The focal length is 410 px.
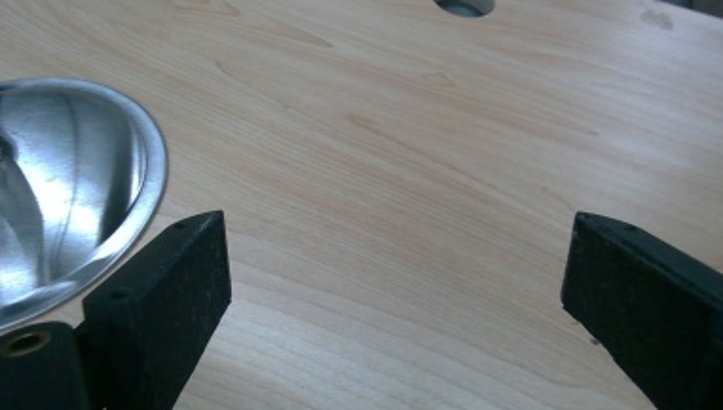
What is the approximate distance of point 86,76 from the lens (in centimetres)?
24.2

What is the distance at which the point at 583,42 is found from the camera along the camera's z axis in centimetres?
30.0

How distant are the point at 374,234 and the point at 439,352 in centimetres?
6.1

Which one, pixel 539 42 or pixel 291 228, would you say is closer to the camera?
pixel 291 228

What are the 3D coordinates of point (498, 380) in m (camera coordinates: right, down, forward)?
(0.057, 0.073, 0.171)

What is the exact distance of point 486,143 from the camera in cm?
24.0

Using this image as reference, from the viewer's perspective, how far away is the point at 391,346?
0.575ft

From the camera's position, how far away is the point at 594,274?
88 millimetres

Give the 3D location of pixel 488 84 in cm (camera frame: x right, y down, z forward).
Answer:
(8.3, -7.8, 26.8)

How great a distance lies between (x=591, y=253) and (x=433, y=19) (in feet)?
0.84

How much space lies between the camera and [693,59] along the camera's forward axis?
302 millimetres

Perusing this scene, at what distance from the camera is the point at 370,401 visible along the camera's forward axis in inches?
6.44

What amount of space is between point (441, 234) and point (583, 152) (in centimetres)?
10.8

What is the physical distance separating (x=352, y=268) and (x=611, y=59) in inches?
9.77

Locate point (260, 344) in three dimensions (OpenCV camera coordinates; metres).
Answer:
(-0.042, 0.058, 0.171)

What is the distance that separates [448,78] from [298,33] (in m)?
0.10

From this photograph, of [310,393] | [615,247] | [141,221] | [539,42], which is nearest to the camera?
[615,247]

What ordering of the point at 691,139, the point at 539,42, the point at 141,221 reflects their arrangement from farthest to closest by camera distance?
the point at 539,42, the point at 691,139, the point at 141,221

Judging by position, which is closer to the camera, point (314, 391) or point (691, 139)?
point (314, 391)

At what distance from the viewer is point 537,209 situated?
21.8cm

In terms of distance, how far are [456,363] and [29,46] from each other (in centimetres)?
30.5

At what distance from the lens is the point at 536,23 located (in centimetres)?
30.8

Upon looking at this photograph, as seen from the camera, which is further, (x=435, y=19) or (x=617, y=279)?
(x=435, y=19)
